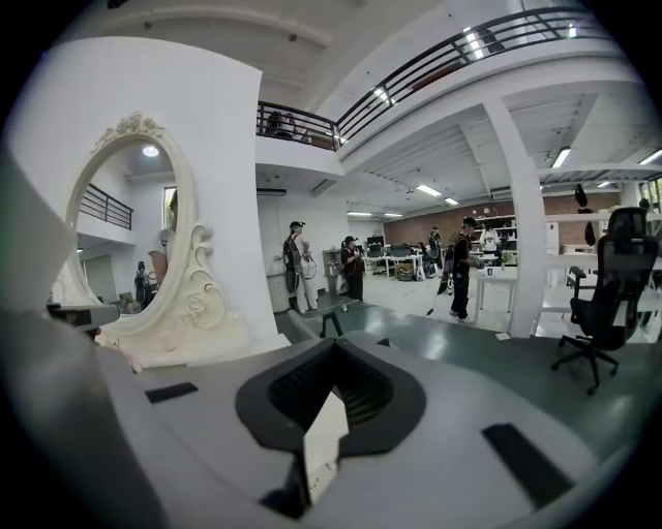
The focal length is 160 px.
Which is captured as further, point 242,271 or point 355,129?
point 355,129

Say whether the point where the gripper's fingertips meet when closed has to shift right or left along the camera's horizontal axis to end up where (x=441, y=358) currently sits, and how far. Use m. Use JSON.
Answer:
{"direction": "right", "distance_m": 0.950}

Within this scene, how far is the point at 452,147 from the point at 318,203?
9.771 ft

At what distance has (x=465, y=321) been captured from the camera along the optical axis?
1.780 meters

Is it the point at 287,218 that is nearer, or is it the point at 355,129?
the point at 355,129

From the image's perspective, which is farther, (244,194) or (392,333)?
(392,333)

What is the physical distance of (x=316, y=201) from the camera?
361.8 cm

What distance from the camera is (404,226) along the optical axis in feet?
17.172

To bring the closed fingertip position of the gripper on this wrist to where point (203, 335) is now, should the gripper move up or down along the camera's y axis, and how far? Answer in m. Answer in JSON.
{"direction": "down", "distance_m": 0.152}

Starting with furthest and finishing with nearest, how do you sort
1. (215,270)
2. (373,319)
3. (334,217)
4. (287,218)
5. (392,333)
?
(334,217)
(287,218)
(373,319)
(392,333)
(215,270)

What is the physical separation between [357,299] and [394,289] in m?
1.222

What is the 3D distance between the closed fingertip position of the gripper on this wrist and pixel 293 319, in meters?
0.592

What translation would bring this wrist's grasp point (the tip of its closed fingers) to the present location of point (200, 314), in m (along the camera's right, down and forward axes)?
(-0.361, 0.087, 0.234)

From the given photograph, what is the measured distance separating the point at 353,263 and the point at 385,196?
2575mm

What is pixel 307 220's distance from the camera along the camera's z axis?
3.494 metres

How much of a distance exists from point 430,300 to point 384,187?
2738 millimetres

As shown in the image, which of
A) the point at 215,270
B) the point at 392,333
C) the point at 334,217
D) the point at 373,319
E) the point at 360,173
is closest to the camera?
the point at 215,270

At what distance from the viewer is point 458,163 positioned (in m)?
2.330

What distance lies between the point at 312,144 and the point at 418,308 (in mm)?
3465

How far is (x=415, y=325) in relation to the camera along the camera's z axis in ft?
5.766

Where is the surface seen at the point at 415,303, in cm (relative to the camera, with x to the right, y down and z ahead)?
(155.7, 76.7, 277.7)

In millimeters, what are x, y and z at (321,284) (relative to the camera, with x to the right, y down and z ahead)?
(-314, 503, 3677)

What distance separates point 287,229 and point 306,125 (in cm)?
212.1

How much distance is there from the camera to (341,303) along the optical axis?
301.5cm

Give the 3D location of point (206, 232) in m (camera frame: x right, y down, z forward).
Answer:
(-0.371, -0.089, 0.376)

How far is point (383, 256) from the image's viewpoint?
5.018 meters

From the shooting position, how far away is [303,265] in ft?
8.624
